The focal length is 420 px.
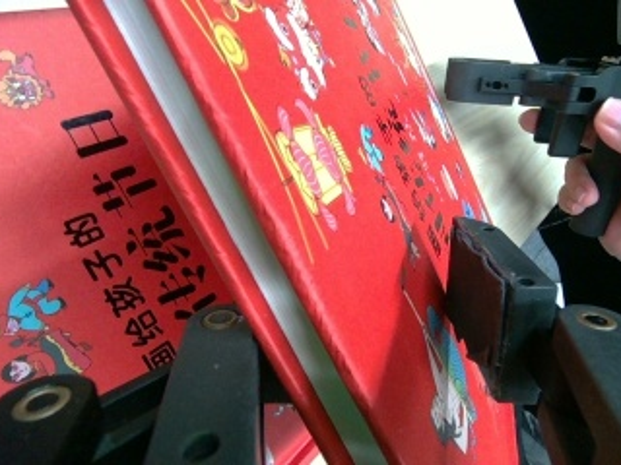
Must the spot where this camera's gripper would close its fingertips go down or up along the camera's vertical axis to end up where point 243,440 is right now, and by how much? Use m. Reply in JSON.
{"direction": "down", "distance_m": 0.017}

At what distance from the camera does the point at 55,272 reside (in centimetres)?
12.2

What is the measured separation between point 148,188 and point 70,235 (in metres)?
0.03

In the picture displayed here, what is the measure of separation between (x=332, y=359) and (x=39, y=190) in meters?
0.10

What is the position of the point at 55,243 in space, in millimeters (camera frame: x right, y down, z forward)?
(-71, 3, 124)

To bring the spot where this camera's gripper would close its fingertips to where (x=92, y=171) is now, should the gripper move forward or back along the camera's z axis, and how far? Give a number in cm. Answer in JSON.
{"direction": "forward", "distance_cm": 2.1}

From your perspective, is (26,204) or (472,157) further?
(472,157)

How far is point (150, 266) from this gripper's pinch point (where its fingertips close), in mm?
74

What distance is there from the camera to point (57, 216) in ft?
0.41

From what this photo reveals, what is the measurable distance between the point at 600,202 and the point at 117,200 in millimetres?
283

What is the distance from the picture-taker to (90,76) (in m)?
0.14

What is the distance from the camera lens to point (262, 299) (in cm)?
6.5

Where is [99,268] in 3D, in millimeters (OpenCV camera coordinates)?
(-61, 11, 129)

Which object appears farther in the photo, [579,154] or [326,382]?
[579,154]

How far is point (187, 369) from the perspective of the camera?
6.5cm

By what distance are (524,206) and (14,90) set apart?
31.6 cm

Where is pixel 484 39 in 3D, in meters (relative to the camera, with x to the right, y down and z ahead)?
(0.141, -0.156, 0.329)

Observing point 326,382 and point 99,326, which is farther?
point 99,326

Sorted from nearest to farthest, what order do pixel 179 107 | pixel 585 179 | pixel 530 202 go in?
pixel 179 107, pixel 585 179, pixel 530 202

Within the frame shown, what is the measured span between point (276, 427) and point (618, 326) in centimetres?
10.5

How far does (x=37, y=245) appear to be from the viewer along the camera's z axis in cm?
12.1

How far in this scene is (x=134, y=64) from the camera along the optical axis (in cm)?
5.7

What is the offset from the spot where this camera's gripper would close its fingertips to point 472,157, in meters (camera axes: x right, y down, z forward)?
(0.095, -0.060, 0.177)

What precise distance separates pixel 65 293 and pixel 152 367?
0.03m

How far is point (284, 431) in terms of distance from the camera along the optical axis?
0.14 m

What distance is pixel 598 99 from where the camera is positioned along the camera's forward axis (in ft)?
0.68

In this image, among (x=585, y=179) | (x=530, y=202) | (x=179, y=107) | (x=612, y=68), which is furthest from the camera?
(x=530, y=202)
